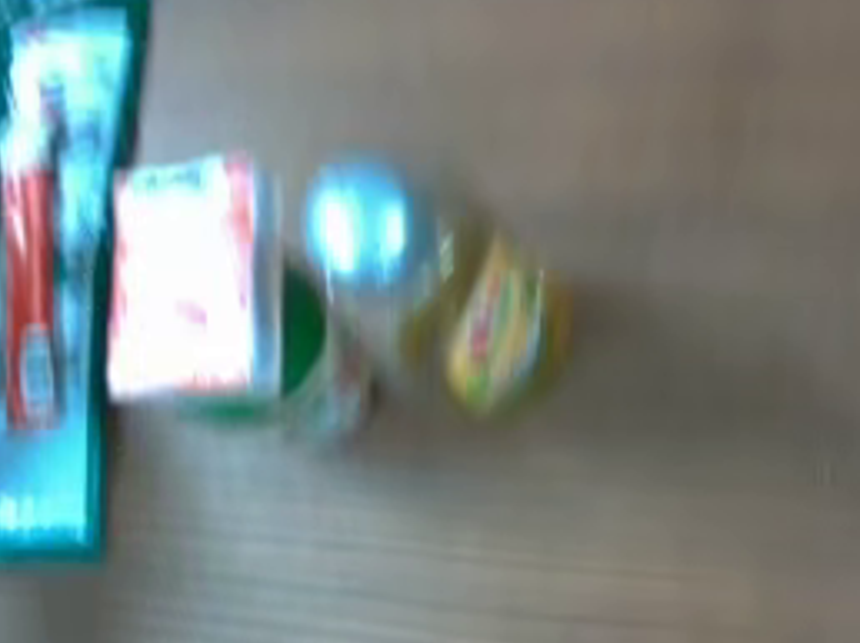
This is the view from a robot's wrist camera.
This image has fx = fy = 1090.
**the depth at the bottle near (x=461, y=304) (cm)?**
31.6 centimeters

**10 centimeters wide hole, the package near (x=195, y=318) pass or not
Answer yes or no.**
yes

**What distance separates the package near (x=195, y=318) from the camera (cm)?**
34.4 centimeters

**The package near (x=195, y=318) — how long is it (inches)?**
3.1 inches

